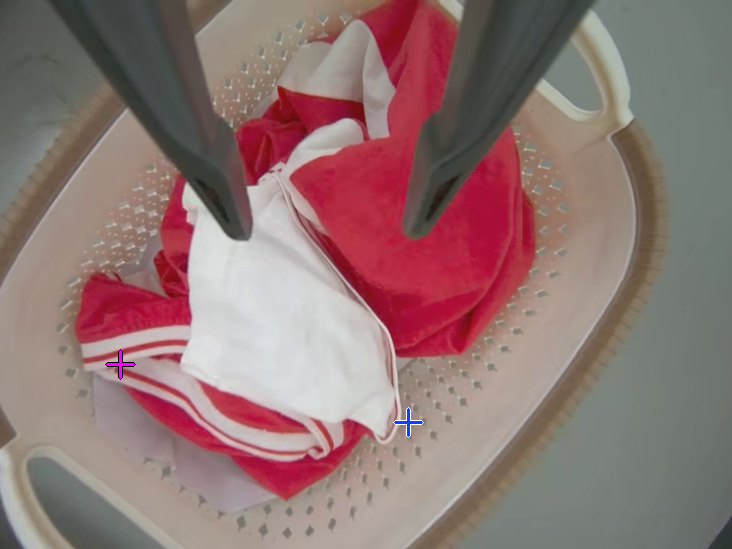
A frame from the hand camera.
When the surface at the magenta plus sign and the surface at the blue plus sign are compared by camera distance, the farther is the surface at the blue plus sign.
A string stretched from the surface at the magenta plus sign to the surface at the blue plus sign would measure 0.17 meters.
